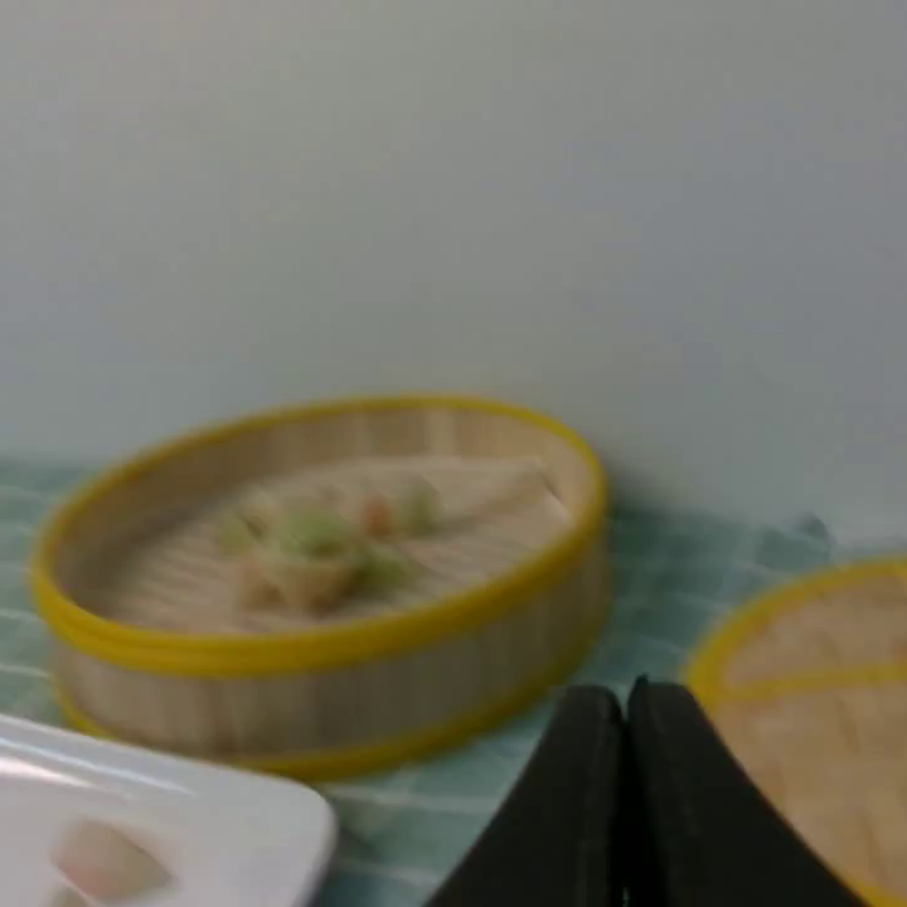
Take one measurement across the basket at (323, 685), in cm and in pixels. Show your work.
Actual size ≈ 23.7 cm
Edge pixels: (50, 644), (606, 533)
Size in the image = √((606 - 50)² + (644 - 533)²) = 567 px
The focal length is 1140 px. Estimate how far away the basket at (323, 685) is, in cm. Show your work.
Depth = focal length · actual size / size in the image = 1140 · 23.7 / 567 = 47.7 cm
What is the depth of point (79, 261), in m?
0.68
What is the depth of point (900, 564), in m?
0.56
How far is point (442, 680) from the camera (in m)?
0.46
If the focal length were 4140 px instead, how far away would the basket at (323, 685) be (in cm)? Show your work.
Depth = focal length · actual size / size in the image = 4140 · 23.7 / 567 = 173.0 cm
